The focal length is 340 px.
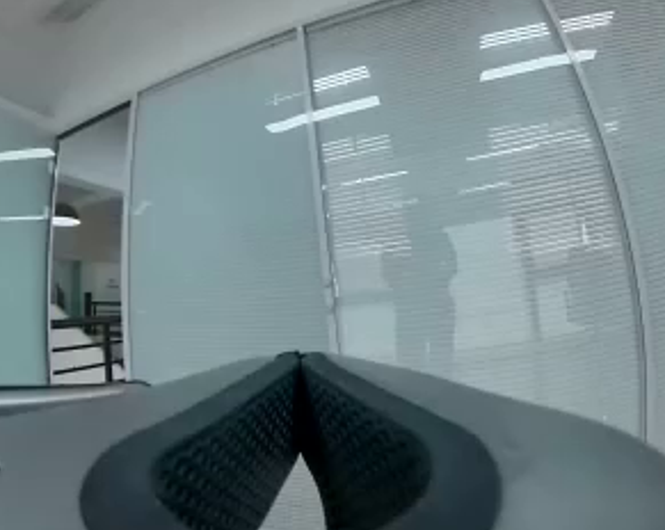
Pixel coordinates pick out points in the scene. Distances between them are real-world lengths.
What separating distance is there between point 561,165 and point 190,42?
184.9 centimetres

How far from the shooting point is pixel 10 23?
156.3 centimetres

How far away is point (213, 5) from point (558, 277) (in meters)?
2.06

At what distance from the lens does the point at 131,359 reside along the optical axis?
155.5 cm

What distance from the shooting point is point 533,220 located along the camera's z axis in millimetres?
1075

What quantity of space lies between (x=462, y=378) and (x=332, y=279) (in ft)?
1.82

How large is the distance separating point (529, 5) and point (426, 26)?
43.8cm

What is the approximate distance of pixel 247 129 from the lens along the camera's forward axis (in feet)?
4.54

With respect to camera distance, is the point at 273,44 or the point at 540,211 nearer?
the point at 540,211

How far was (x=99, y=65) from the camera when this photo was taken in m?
1.76

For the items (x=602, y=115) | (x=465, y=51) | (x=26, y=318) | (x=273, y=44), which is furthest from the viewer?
(x=26, y=318)

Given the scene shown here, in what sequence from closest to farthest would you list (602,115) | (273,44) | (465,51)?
(602,115) → (465,51) → (273,44)

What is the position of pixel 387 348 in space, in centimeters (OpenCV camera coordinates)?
(18.9, 29.0, 121.7)

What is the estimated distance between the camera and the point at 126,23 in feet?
5.58

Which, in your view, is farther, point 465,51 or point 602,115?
point 465,51

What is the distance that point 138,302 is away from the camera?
1550 millimetres

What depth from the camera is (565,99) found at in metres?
1.02

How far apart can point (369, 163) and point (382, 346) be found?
0.66m

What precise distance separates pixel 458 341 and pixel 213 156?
1.24 meters

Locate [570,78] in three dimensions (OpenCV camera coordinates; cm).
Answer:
(88.9, -62.2, 101.0)

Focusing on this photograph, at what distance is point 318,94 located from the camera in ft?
4.24

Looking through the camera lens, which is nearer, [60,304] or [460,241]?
[460,241]

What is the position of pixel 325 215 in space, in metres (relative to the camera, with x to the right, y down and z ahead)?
(-0.024, -0.181, 1.281)
